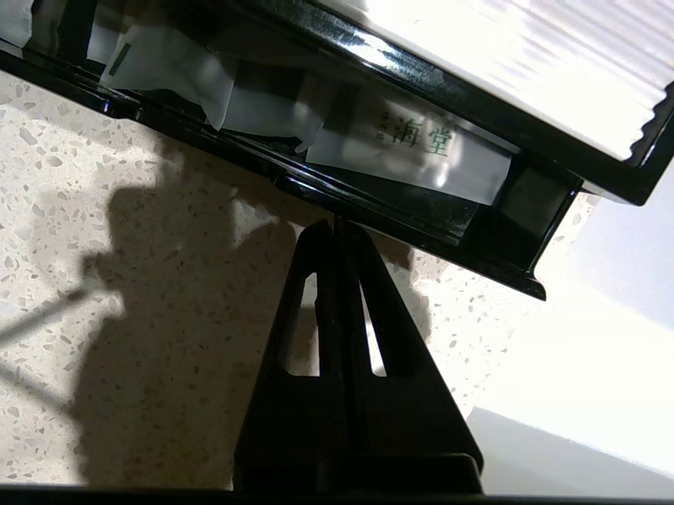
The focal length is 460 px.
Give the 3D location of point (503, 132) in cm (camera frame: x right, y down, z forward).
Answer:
(3.8, -2.8, 11.1)

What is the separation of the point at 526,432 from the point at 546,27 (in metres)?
0.328

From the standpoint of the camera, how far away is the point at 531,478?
30.2 centimetres

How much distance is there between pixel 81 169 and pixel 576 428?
1.321 feet

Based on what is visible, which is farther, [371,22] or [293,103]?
[293,103]

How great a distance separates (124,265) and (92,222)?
0.066 ft

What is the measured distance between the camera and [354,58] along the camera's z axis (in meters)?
0.104

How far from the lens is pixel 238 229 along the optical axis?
177 mm

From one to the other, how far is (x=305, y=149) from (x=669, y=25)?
93mm

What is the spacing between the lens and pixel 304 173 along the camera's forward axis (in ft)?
0.446

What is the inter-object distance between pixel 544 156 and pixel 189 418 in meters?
0.166

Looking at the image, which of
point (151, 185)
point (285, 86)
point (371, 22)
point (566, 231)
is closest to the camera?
point (371, 22)

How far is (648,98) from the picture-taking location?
116 mm

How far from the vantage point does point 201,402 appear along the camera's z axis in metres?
0.191

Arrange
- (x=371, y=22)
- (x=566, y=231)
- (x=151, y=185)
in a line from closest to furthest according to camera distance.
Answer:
(x=371, y=22)
(x=151, y=185)
(x=566, y=231)

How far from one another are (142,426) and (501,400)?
27.8cm

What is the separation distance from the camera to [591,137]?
11.5cm

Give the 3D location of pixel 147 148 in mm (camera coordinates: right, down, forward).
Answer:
(-70, -39, 164)

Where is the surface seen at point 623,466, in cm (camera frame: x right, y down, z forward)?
(23.4, 17.6, 39.6)

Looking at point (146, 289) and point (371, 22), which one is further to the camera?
point (146, 289)

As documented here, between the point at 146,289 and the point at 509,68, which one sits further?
the point at 146,289

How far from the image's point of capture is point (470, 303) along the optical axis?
201mm

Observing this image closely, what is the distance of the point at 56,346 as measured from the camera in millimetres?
175
